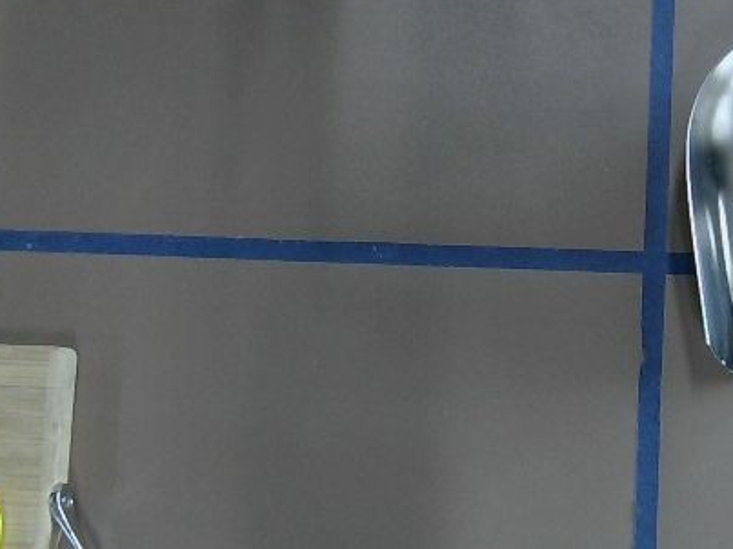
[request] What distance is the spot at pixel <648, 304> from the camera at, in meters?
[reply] 0.363
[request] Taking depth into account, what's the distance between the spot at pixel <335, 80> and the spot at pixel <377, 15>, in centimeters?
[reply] 3.6
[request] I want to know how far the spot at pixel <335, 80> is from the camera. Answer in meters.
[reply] 0.398
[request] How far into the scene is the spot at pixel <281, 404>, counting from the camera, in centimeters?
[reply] 38.2
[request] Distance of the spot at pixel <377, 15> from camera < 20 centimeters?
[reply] No.
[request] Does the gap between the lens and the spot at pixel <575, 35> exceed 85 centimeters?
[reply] No.
